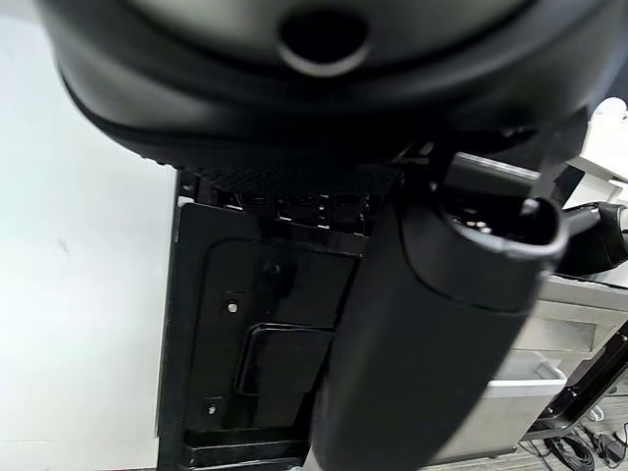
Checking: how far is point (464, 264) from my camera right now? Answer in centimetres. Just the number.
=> 6.3
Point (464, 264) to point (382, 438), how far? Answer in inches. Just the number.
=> 2.3
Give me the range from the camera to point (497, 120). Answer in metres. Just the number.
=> 0.057
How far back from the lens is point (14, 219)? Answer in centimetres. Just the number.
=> 32.0
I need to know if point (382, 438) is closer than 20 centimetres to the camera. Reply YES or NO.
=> YES.
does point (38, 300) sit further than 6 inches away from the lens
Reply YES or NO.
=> YES.
